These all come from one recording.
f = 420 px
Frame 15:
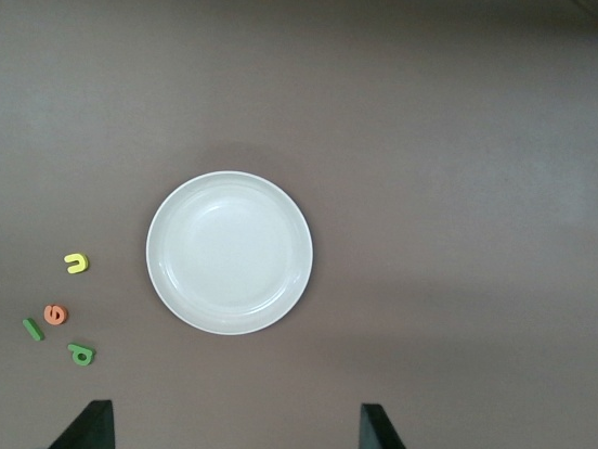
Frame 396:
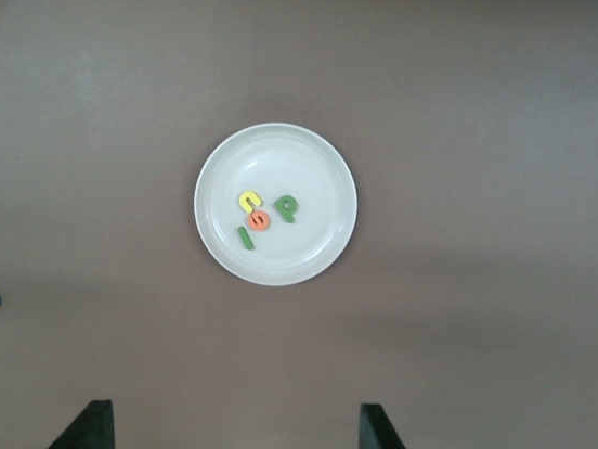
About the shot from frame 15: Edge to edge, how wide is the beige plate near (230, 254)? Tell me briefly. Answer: 201 millimeters wide.
